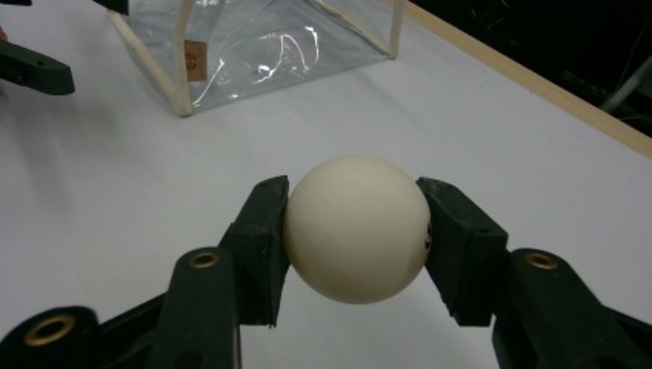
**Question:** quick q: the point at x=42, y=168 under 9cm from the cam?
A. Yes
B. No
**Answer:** B.

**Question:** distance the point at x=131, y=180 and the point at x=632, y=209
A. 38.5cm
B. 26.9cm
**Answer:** A.

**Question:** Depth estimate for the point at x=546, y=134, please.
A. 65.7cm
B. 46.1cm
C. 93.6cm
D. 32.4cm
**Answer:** D.

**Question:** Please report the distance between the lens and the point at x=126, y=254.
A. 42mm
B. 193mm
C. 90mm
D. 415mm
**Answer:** B.

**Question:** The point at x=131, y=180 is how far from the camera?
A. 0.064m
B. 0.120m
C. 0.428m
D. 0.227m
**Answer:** D.

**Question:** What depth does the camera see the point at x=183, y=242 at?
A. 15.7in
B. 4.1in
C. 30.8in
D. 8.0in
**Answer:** D.

